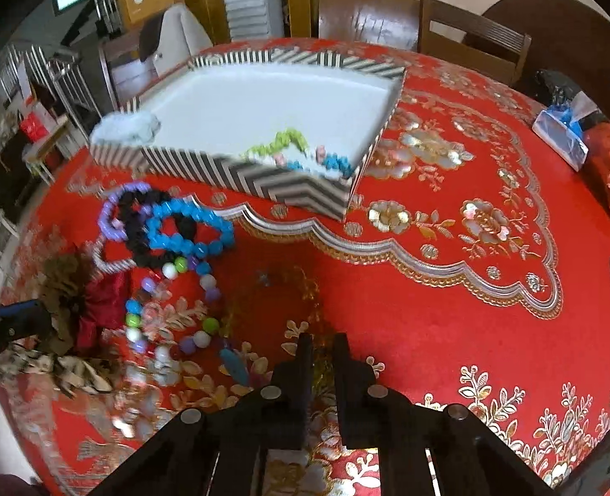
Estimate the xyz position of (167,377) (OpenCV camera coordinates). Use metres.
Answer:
(-0.081, 0.072, 0.121)

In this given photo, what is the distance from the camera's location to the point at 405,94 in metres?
0.270

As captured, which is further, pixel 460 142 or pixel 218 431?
pixel 460 142

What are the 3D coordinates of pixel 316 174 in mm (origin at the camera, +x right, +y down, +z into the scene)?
(6, -40, 138)

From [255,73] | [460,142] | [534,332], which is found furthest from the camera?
[255,73]

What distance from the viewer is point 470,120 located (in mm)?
244

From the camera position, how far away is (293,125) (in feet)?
0.734

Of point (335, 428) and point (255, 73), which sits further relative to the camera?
point (255, 73)

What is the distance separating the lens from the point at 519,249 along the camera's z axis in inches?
5.96

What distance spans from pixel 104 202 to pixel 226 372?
213 mm

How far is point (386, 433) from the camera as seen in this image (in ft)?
0.188

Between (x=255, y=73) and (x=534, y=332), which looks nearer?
(x=534, y=332)

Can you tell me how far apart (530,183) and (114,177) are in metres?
0.444

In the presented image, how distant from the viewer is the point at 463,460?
4.1 cm

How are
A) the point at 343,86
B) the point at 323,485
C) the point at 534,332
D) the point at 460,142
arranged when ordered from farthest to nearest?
the point at 343,86 > the point at 460,142 > the point at 534,332 > the point at 323,485

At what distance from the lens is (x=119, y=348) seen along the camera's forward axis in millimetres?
130

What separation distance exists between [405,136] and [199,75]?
34.6 cm

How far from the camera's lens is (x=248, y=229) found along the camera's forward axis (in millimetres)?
169

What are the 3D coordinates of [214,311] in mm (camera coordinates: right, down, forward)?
(-53, 36, 141)

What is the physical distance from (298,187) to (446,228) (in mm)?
105

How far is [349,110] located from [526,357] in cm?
26.4

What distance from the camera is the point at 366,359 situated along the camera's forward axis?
0.405 feet
